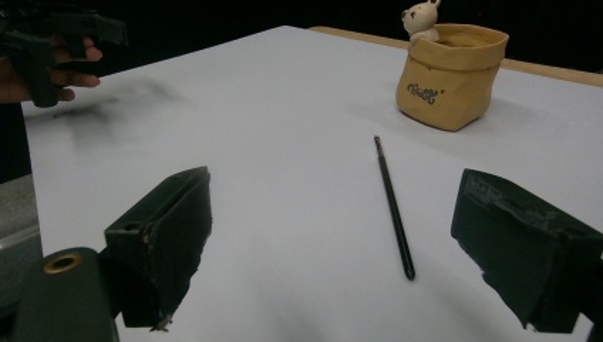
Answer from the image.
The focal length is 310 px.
Q: What depth does the camera see the point at (351, 175) at?
A: roughly 25.1 centimetres
Q: In this picture, how far from the camera is the point at (246, 272)?
A: roughly 18.7 centimetres
Q: how far away is the point at (242, 124) from the camera in this shot
A: roughly 33.7 centimetres
Q: Estimate depth: the point at (379, 67).
A: roughly 43.3 centimetres
